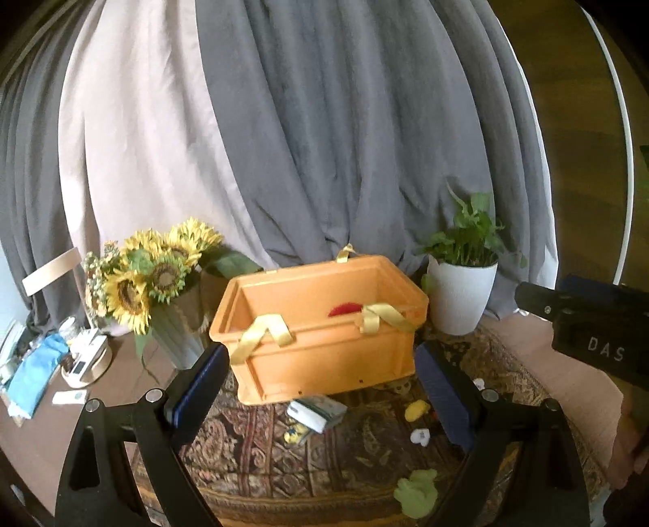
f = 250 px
- point (x=309, y=142) depth (from camera): 0.413 meters
- est. distance point (x=394, y=193) to point (x=201, y=209): 0.381 meters
- range to point (x=394, y=193): 0.447 meters
- point (x=201, y=209) camera range: 0.446 meters
- depth of point (x=176, y=236): 0.371 meters
- point (x=196, y=97) depth estimate: 0.390 meters
- depth at point (x=413, y=133): 0.430 meters
